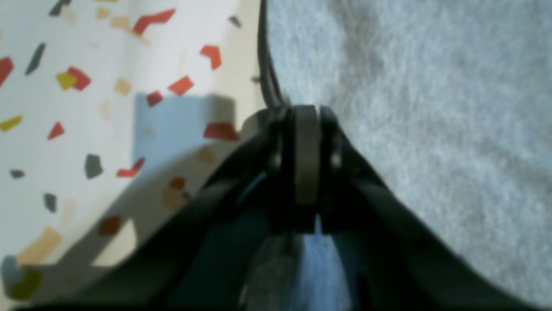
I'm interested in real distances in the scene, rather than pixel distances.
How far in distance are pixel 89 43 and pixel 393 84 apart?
0.139 m

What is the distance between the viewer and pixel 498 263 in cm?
11.2

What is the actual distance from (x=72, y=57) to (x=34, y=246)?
0.081 m

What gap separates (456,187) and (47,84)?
0.595 ft

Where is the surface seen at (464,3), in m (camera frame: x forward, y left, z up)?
(0.139, -0.094, 0.076)

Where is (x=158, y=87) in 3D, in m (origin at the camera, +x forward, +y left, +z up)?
(0.136, 0.051, 0.030)

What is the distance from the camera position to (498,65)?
0.130 m

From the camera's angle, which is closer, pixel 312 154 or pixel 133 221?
pixel 312 154

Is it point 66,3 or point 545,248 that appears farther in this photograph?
point 66,3

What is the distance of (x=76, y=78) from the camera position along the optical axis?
13.8 centimetres

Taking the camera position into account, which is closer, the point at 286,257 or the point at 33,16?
the point at 286,257

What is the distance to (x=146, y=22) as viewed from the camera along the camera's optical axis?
0.143 m

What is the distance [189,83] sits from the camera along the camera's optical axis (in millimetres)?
136

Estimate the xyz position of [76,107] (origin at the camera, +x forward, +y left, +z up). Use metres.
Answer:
(0.135, 0.085, 0.021)

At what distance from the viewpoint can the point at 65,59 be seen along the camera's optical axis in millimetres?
140

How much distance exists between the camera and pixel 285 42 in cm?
13.9

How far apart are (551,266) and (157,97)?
0.178 metres

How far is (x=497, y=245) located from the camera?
11.4cm

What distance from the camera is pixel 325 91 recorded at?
0.435 ft

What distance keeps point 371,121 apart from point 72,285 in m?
0.134
